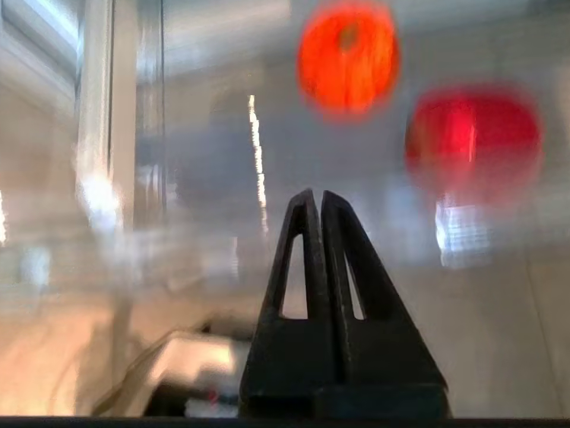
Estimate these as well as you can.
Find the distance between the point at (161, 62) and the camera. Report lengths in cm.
41.3 cm

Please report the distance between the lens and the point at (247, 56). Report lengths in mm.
417 mm

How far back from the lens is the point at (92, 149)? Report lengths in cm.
28.5 cm

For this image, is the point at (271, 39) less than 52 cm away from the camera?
Yes

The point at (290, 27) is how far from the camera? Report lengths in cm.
39.0 cm

